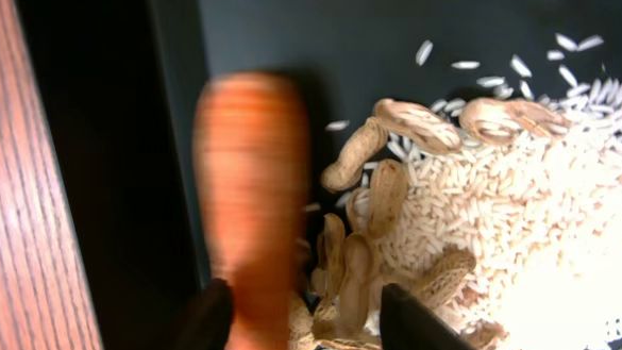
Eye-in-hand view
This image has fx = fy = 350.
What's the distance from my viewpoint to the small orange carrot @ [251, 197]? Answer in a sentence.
Measured from the camera, the small orange carrot @ [251, 197] is 9.3 cm away.

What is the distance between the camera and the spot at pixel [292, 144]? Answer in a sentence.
The range from the camera to the spot at pixel [292, 144] is 9.7 cm.

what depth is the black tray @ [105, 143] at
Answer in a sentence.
The distance between the camera and the black tray @ [105, 143] comes out to 10.0 cm.

